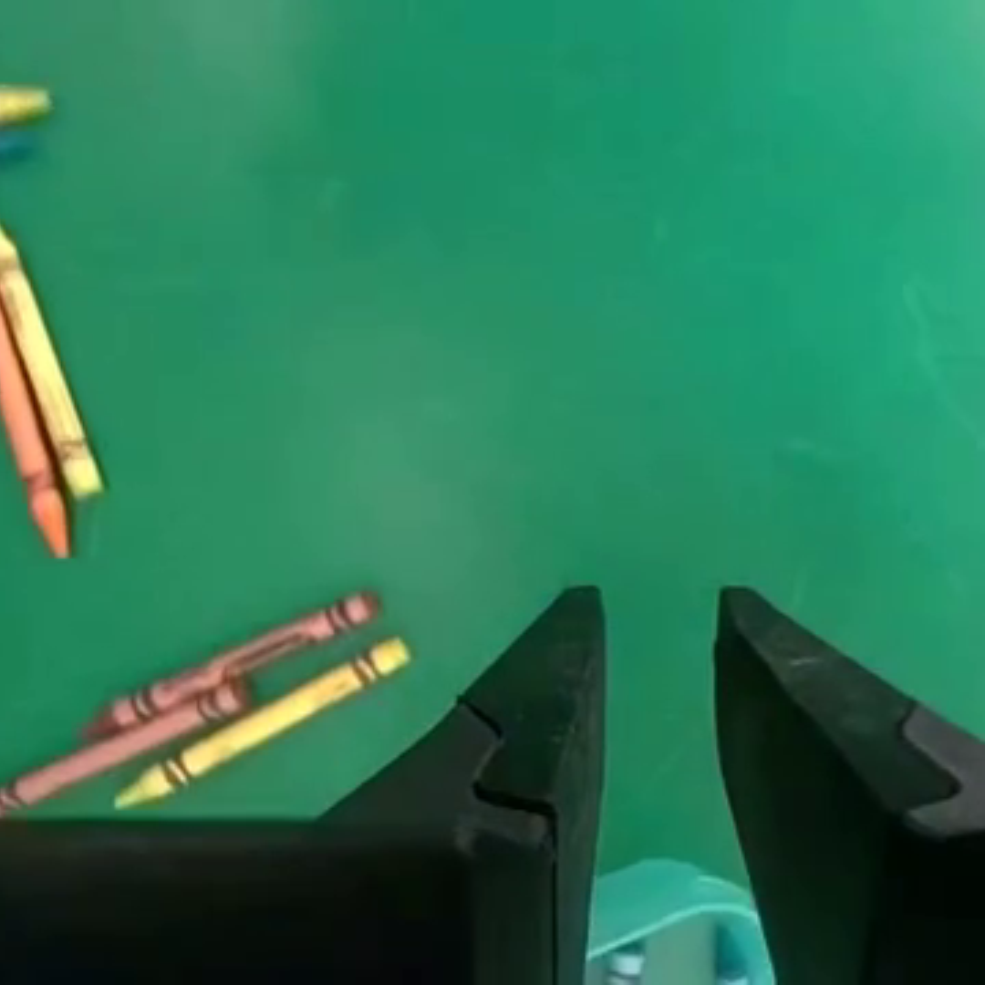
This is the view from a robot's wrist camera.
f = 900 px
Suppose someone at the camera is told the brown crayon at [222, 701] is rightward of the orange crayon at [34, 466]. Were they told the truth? yes
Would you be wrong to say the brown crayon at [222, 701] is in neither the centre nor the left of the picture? yes
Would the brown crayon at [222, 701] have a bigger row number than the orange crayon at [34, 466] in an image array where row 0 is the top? yes
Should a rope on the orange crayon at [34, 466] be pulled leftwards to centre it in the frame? no
